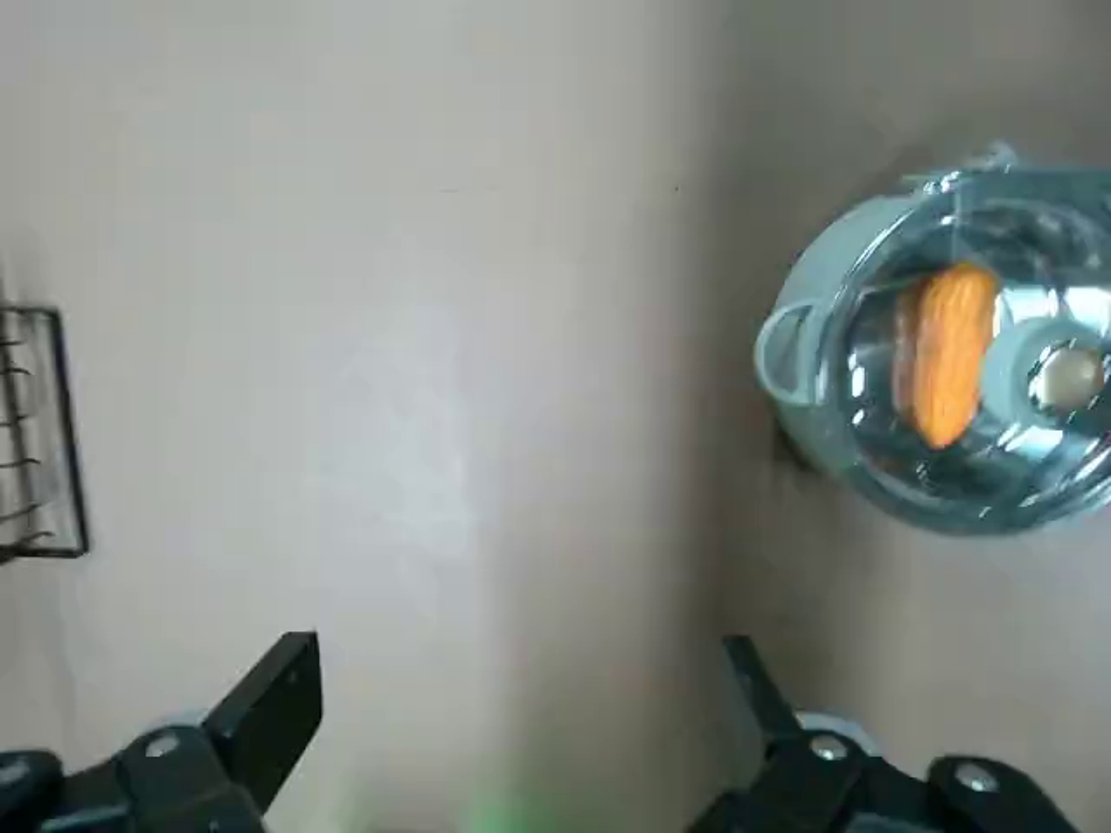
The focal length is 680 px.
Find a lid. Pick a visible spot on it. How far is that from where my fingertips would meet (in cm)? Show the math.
Where the fingertips would meet: at (522, 644), depth ≈ 15.6 cm
Lid: at (966, 351), depth ≈ 46.9 cm
Forward = object depth - fingertip depth = 46.9 - 15.6 = 31.3 cm
Right of the fingertips ≈ 29.4 cm
Down from the fingertips ≈ -10.3 cm
Total distance = √(forward² + right² + down²) = √(31.3² + 29.4² + (-10.3)²) = 44.2 cm
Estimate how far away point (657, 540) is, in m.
0.617
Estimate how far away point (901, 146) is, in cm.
54.2
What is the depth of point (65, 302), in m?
0.587
